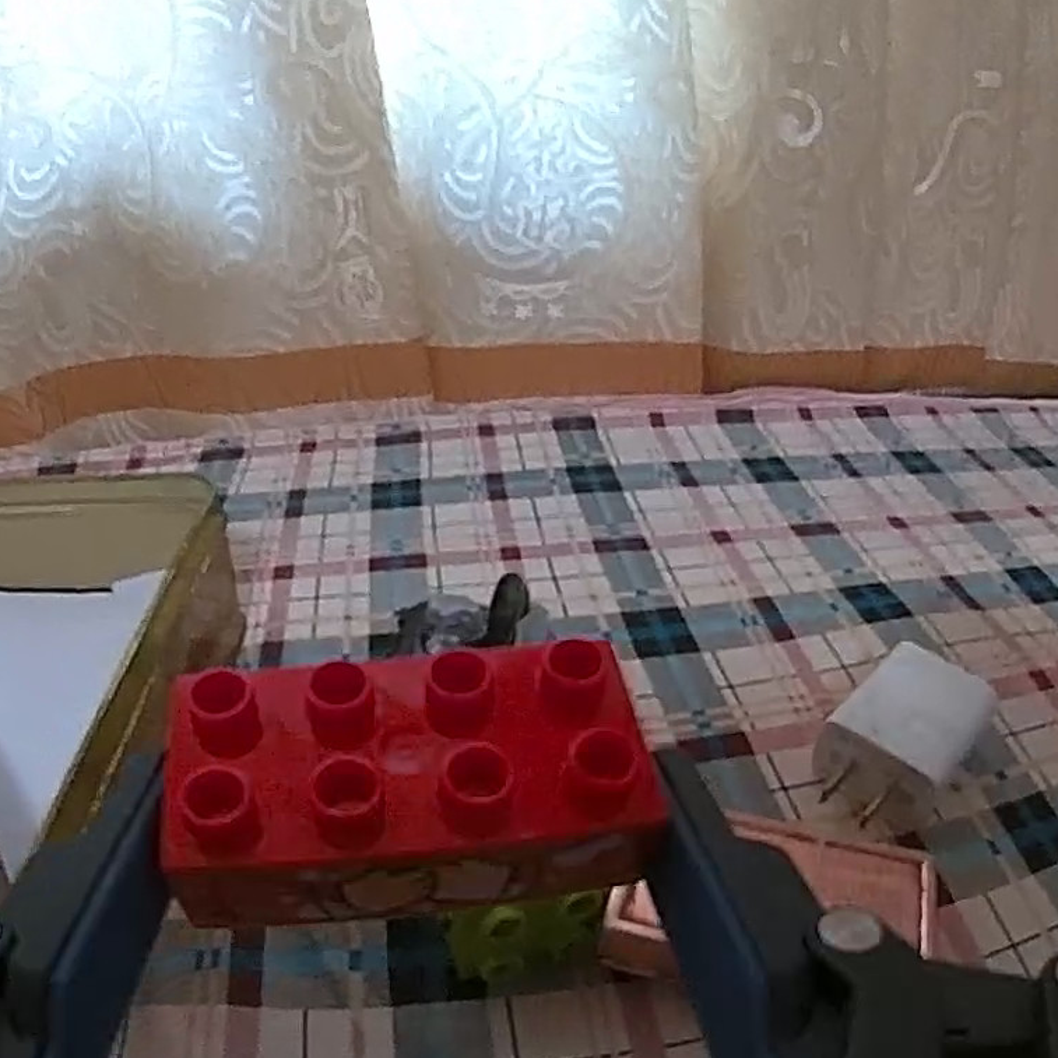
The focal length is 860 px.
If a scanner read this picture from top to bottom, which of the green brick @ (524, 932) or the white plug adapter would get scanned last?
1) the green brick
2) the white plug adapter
1
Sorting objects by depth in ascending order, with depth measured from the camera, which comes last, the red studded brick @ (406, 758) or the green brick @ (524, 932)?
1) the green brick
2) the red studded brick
1
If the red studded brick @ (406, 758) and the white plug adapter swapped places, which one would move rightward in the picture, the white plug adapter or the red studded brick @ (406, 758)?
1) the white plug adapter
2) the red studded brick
2
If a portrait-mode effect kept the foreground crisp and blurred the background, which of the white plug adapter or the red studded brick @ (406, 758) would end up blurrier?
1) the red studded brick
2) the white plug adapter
2
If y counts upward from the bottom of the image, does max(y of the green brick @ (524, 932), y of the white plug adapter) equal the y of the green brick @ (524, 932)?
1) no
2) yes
1
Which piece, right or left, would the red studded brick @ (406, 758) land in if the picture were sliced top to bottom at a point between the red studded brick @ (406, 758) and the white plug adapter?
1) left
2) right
1
